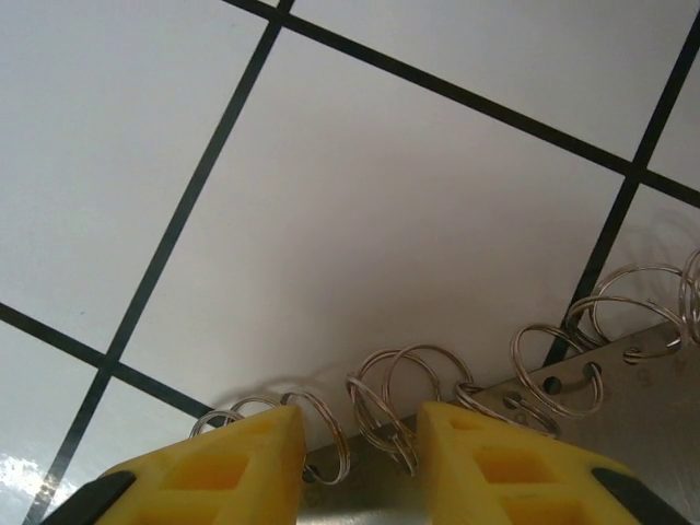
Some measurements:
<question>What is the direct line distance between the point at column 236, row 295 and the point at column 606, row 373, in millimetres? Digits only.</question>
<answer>92</answer>
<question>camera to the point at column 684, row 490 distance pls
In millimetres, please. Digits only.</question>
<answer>102</answer>
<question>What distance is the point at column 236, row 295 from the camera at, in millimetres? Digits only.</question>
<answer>109</answer>
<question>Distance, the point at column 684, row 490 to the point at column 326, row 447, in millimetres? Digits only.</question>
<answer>85</answer>
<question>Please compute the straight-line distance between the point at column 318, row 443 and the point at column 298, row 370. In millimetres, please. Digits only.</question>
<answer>19</answer>
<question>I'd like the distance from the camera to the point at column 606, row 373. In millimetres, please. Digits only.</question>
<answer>103</answer>
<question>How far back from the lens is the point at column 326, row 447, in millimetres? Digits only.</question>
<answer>106</answer>
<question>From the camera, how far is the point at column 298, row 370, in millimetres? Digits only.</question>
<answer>107</answer>
